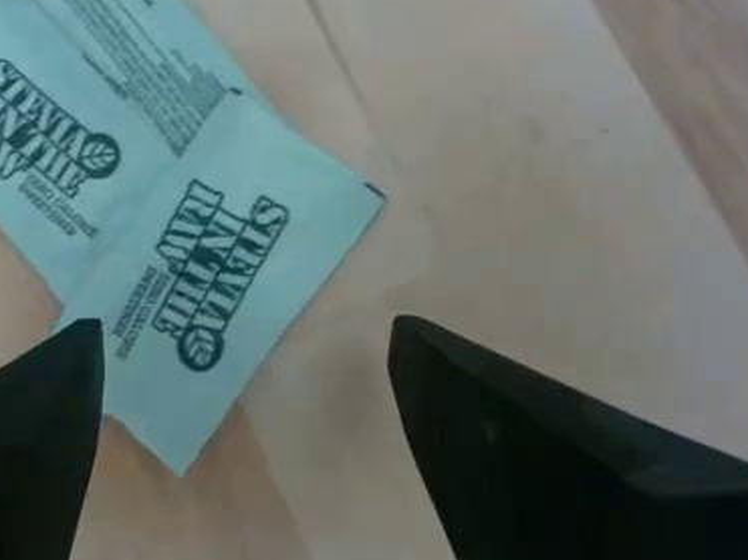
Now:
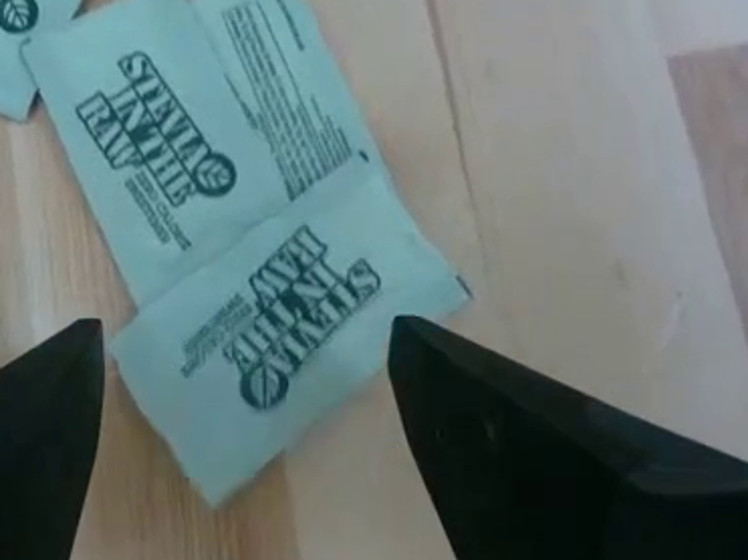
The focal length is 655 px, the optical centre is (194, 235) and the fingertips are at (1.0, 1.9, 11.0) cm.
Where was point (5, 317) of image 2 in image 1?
out of view
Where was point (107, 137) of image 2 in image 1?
out of view
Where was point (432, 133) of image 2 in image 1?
[300, 46]
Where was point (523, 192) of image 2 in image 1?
[409, 75]
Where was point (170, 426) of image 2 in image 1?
[121, 409]
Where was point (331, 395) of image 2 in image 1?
[268, 338]
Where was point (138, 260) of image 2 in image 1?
[52, 260]
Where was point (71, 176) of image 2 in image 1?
out of view
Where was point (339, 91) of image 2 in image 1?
[198, 33]
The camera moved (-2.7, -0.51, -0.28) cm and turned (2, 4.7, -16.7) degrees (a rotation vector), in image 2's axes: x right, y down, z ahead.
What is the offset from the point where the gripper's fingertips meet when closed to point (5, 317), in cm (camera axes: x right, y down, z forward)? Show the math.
Same point in image 1: out of view, so can't triangulate
Depth ~ 12.4 cm
Right of the camera = (x - centre x) * depth / focal length = (5 - 194) * 12.4 / 655 = -3.6 cm
Down from the camera = (y - centre y) * depth / focal length = (317 - 235) * 12.4 / 655 = 1.6 cm
From the fingertips = (right, down, depth) - fingertips = (-3.6, 1.6, 12.4) - (1.0, 1.9, 11.0) = (-4.6, -0.3, 1.4) cm
Between the fingers? maybe
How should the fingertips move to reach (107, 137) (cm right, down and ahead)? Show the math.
Same point in image 1: out of view, so can't triangulate
Depth ~ 12.5 cm
Right of the camera = (x - centre x) * depth / focal length = (107 - 194) * 12.5 / 655 = -1.7 cm
Down from the camera = (y - centre y) * depth / focal length = (137 - 235) * 12.5 / 655 = -1.9 cm
From the fingertips = (right, down, depth) - fingertips = (-1.7, -1.9, 12.5) - (1.0, 1.9, 11.0) = (-2.7, -3.8, 1.5) cm
Between the fingers? no
